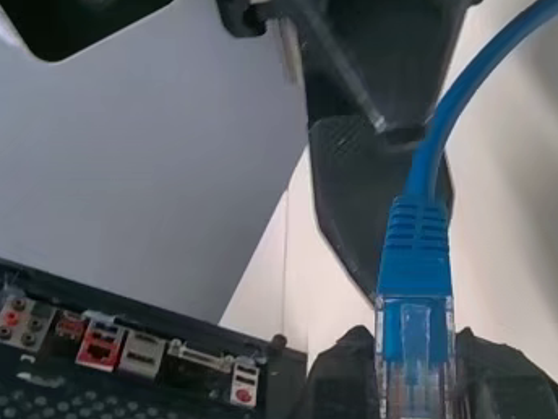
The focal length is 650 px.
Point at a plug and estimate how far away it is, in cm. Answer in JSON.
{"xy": [416, 289], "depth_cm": 9.3}
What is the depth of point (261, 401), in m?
0.363
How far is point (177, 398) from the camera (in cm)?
33.7
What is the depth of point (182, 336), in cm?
37.0
